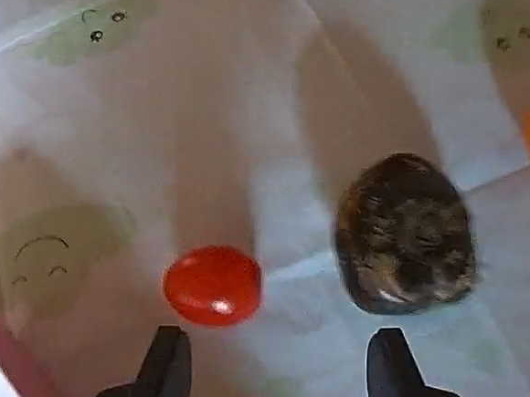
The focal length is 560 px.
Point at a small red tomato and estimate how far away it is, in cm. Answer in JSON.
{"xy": [213, 286], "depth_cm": 17.0}
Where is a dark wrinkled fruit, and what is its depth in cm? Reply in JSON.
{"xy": [405, 235], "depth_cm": 16.2}
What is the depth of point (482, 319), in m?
0.175
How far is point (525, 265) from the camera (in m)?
0.182
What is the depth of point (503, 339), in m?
0.171
